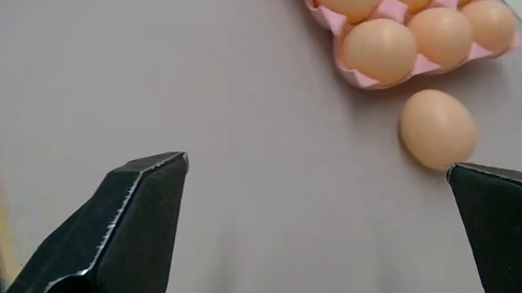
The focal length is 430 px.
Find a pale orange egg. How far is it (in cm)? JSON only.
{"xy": [438, 129], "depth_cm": 23.0}
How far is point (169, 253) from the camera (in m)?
0.09
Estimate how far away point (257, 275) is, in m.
0.19
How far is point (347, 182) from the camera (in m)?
0.23
